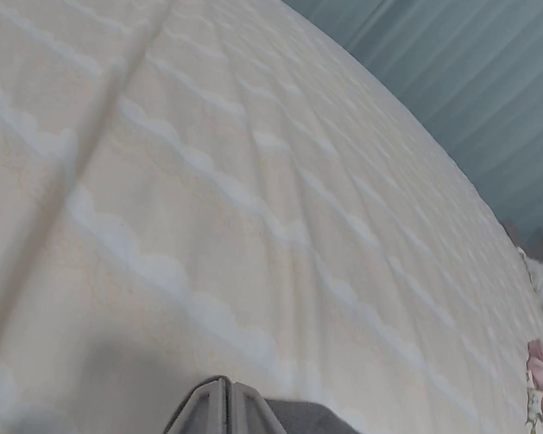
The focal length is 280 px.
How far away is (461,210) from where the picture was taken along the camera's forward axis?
60.8 cm

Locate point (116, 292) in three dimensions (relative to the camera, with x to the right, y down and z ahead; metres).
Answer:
(-0.063, 0.030, 0.101)

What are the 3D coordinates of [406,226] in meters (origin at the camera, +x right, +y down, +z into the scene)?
(0.159, 0.009, 0.322)

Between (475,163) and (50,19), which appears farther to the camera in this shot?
(475,163)

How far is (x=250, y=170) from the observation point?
197 mm

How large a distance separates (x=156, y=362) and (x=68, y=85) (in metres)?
0.177

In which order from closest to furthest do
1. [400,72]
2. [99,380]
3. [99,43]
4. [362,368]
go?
[99,380] < [362,368] < [99,43] < [400,72]

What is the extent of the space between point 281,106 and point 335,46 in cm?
76.1

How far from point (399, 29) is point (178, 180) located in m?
1.414

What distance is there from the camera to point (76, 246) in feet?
0.328

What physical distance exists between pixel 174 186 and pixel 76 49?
15.3 cm

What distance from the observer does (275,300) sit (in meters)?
0.148

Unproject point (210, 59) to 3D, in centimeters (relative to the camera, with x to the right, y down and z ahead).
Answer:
(-5.8, -16.5, 26.9)

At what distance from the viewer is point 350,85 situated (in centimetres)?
58.4

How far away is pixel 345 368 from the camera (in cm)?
15.3

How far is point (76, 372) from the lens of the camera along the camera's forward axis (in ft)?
0.246

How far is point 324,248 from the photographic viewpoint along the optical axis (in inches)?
7.88

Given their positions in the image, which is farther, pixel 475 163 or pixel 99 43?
pixel 475 163

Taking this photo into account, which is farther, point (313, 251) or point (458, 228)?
point (458, 228)

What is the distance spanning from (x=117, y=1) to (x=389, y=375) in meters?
0.442

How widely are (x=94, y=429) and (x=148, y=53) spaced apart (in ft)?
0.875

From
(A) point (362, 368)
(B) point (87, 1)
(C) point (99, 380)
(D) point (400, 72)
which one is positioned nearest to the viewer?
(C) point (99, 380)

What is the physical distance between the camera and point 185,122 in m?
0.187
